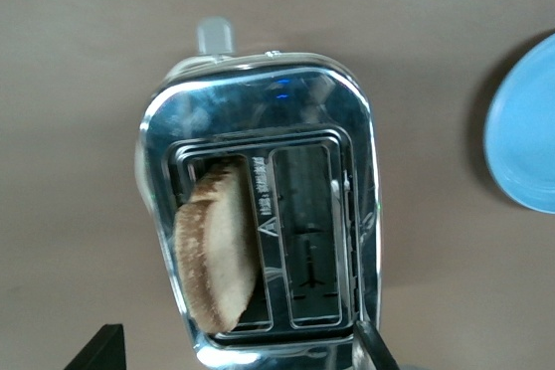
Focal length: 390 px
**left or right for the tilted toast slice**
left

**in gripper-cam coordinates, is the tilted toast slice an up move or a down move?**
up

**remaining fingertip advance to the tilted toast slice?**
78 millimeters

